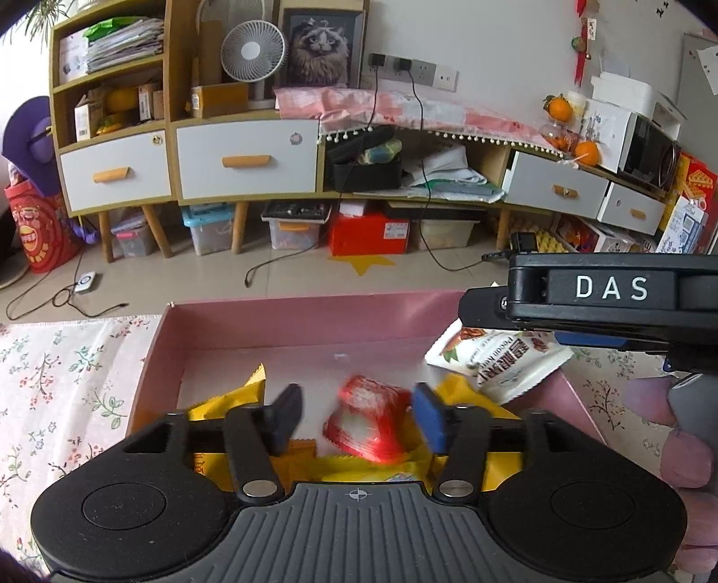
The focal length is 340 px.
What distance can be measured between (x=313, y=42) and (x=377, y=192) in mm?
543

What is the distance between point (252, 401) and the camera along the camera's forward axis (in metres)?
0.152

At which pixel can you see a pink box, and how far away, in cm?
[314,310], 23.3 cm

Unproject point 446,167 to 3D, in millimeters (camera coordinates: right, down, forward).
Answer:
(257, -423, 906)

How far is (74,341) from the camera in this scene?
22.2 centimetres

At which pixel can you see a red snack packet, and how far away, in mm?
(373,426), 128 mm

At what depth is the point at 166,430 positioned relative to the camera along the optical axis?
0.077 m

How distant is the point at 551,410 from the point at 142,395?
0.830ft

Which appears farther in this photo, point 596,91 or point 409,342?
point 596,91

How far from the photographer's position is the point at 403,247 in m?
1.016

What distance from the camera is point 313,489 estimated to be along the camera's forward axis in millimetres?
57

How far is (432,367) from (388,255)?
80.6cm

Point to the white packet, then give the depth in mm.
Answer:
(498, 359), 193 mm

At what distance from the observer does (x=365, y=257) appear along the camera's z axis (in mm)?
1003

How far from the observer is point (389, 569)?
40 millimetres

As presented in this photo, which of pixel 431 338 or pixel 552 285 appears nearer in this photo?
pixel 552 285

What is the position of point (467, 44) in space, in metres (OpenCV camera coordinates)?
(0.375, -0.927, 0.849)

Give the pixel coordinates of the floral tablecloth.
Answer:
(67, 381)

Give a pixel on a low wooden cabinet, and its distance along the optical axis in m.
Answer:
(242, 162), 0.749 m

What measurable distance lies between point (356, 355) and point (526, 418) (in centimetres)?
16.9

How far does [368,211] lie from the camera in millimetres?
951

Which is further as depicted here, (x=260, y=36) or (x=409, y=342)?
(x=260, y=36)
